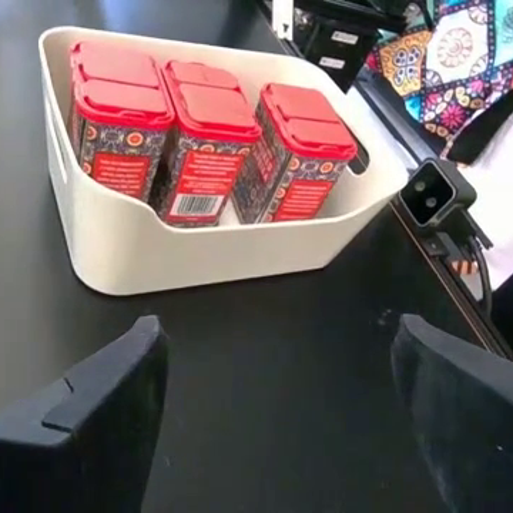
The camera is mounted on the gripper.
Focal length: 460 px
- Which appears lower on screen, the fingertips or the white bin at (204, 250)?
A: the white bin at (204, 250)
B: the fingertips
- B
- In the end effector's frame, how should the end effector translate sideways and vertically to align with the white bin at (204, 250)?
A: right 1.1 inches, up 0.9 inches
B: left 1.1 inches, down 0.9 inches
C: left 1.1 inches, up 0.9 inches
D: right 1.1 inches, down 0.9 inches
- B
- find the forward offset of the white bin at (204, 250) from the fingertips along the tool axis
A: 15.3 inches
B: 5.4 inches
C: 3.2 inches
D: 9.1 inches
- B
